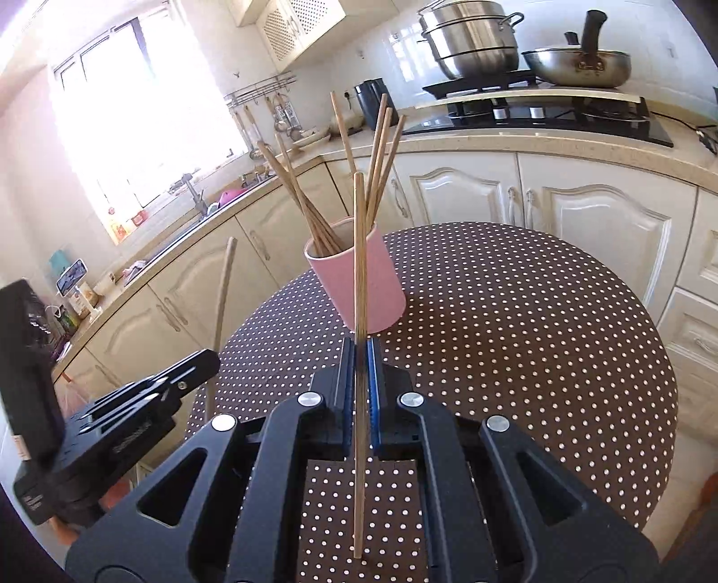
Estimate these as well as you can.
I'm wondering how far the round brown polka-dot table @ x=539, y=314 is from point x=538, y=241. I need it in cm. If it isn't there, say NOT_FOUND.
Approximately 13.3 cm
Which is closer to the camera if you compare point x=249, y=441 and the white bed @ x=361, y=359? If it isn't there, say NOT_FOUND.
NOT_FOUND
